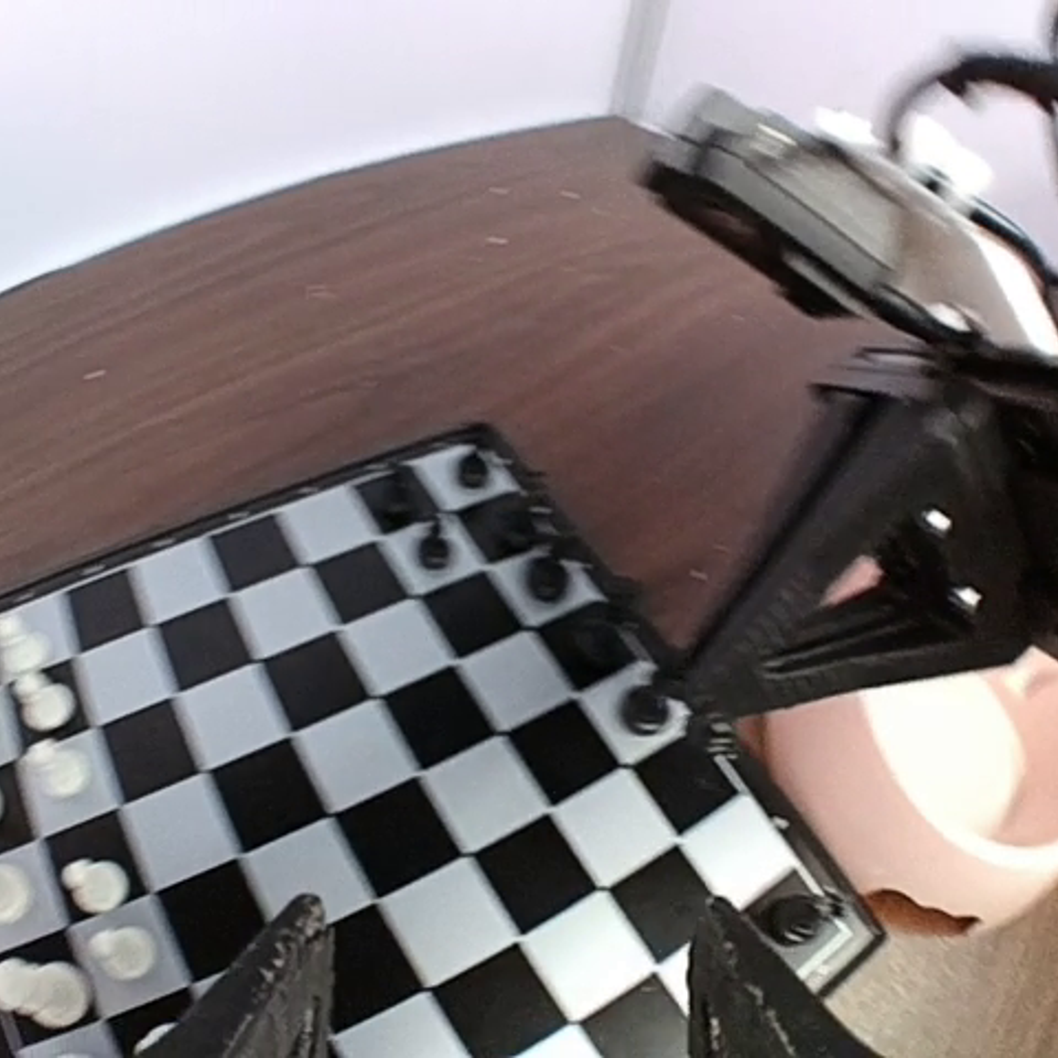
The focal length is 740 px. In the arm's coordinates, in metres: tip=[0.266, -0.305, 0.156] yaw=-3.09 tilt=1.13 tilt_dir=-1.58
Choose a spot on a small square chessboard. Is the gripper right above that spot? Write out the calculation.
Small square chessboard: at (336, 706)
Going straight down, the gripper lands at: (455, 1010)
Error right in the picture ≈ -0.045 m
Error up in the picture ≈ 0.099 m
Picture right, in the arm's axes = (cos(yaw), sin(yaw)) = (cos(-3.09), sin(-3.09)) = (-0.999, -0.052)
Picture up, in the arm's axes = (-sin(yaw), cos(yaw)) = (0.052, -0.999)
Move = error right × picture right + error up × picture up = -0.045 × (-0.999, -0.052) + 0.099 × (0.052, -0.999) = (0.050, -0.097) m
New position = tip + move = (0.266, -0.305) + (0.050, -0.097) = (0.316, -0.402) m
Distance to move = √(0.050² + (-0.097)²) = 0.109 m
Lined up (within 0.02 m)? 0.109 ≥ 0.02, so no
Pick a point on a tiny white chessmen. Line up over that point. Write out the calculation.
Tiny white chessmen: at (95, 882)
Going straight down, the gripper lands at: (455, 1010)
Error right in the picture ≈ -0.113 m
Error up in the picture ≈ 0.024 m
Picture right, in the arm's axes = (cos(yaw), sin(yaw)) = (cos(-3.09), sin(-3.09)) = (-0.999, -0.052)
Picture up, in the arm's axes = (-sin(yaw), cos(yaw)) = (0.052, -0.999)
Move = error right × picture right + error up × picture up = -0.113 × (-0.999, -0.052) + 0.024 × (0.052, -0.999) = (0.114, -0.018) m
New position = tip + move = (0.266, -0.305) + (0.114, -0.018) = (0.380, -0.323) m
Distance to move = √(0.114² + (-0.018)²) = 0.115 m
Lined up already (within 0.02 m)? 0.115 ≥ 0.02, so no
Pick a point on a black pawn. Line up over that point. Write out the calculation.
Black pawn: at (433, 549)
Going straight down, the gripper lands at: (455, 1010)
Error right in the picture ≈ -0.015 m
Error up in the picture ≈ 0.166 m
Picture right, in the arm's axes = (cos(yaw), sin(yaw)) = (cos(-3.09), sin(-3.09)) = (-0.999, -0.052)
Picture up, in the arm's axes = (-sin(yaw), cos(yaw)) = (0.052, -0.999)
Move = error right × picture right + error up × picture up = -0.015 × (-0.999, -0.052) + 0.166 × (0.052, -0.999) = (0.024, -0.165) m
New position = tip + move = (0.266, -0.305) + (0.024, -0.165) = (0.290, -0.470) m
Distance to move = √(0.024² + (-0.165)²) = 0.167 m
Lined up already (within 0.02 m)? 0.167 ≥ 0.02, so no
